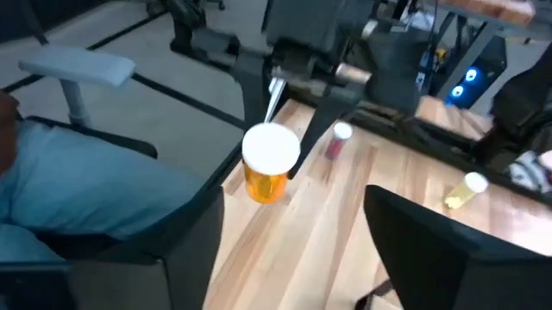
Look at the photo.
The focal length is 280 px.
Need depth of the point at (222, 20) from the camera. Around 233.7 cm.
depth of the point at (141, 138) Maybe 144.4 cm.
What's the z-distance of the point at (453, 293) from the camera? Its depth is about 6.4 cm.
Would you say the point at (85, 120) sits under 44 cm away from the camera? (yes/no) no
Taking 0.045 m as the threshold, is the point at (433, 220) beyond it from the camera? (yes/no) yes
